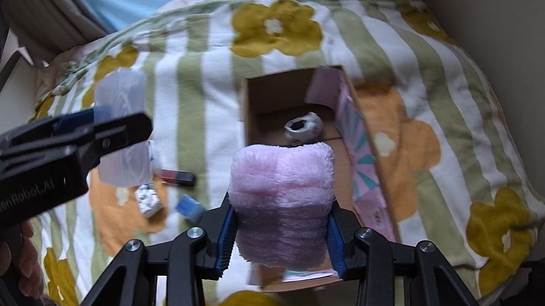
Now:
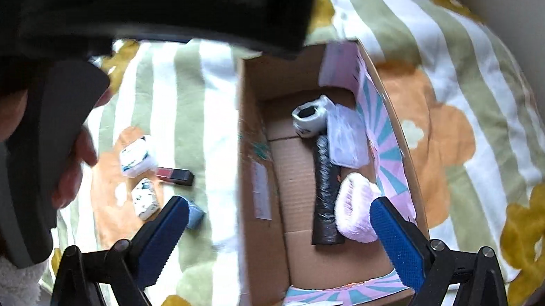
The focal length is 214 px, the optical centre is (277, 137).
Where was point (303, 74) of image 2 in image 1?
[294, 92]
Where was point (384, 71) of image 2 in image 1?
[362, 91]
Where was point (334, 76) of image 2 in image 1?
[319, 96]
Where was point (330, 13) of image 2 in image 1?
[319, 38]
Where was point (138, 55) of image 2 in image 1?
[137, 63]
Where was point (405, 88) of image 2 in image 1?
[380, 105]
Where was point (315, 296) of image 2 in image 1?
[308, 274]
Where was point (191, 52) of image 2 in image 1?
[193, 66]
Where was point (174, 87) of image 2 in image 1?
[175, 97]
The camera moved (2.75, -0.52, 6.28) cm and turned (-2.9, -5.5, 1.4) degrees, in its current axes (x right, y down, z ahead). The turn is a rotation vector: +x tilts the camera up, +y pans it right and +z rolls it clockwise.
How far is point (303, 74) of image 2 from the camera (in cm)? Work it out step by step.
Match in image 1: (294, 92)
Lens distortion: small
With the camera's turn undone = (294, 92) rotated by (2.9, 5.5, -1.4) degrees = (314, 79)
Disparity in x = 314 - 303 = 11 px
Pixels from centre = 314 - 277 = 37 px
Depth = (focal length * move right - pixels from centre * move ahead) / disparity = (214 * 2.75 - 37 * 6.28) / 11 = (588.5 - 232.36) / 11 = 356.14 / 11 = 32.4 cm
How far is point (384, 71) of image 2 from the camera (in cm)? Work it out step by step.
Match in image 1: (362, 91)
Lens distortion: too large to triangulate
Depth ~ 34.3 cm
